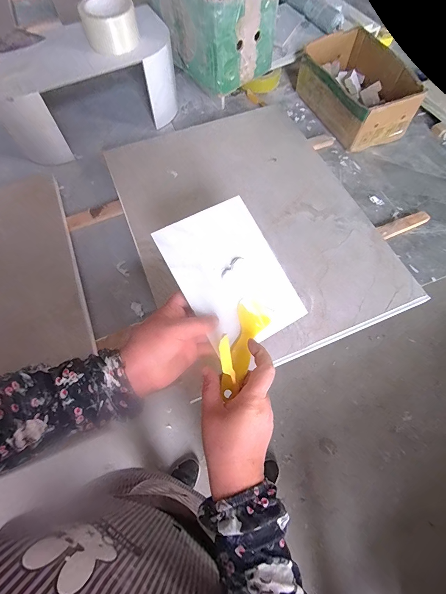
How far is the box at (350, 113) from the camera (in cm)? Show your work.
Edges: (313, 41), (400, 138)
Actual size ≈ 30.5 cm
Apparent size = √((400 - 313)² + (138 - 41)²) = 130 px
Focal length ≈ 290 px
Distance from the camera = focal length × actual size / apparent size = 290 × 30.5 / 130 = 68.0 cm
